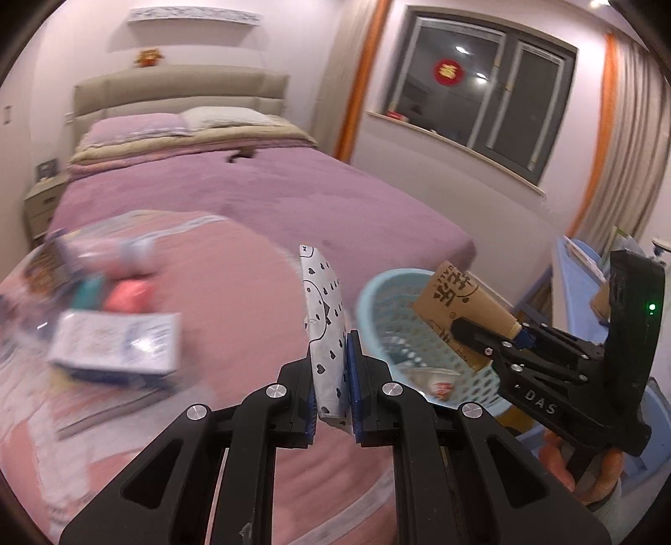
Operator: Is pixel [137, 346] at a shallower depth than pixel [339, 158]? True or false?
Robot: true
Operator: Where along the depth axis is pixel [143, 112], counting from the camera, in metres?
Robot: 1.131
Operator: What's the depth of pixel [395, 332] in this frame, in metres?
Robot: 0.466
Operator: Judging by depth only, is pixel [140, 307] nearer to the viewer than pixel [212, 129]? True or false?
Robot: true
